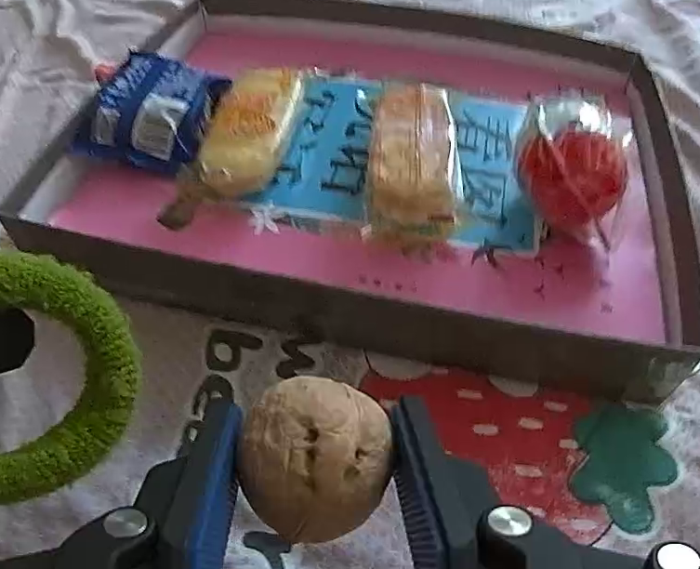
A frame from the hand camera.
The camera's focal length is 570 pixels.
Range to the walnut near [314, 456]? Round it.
Roughly 10 centimeters.
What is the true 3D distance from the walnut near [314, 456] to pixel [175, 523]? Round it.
Roughly 3 centimeters.
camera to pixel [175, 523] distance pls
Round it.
Roughly 8 centimeters.
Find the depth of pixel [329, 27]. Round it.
Roughly 35 centimeters.
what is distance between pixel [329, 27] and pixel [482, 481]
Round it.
Roughly 33 centimeters.
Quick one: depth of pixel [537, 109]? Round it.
Roughly 23 centimeters.
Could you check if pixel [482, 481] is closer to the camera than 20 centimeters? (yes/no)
Yes.
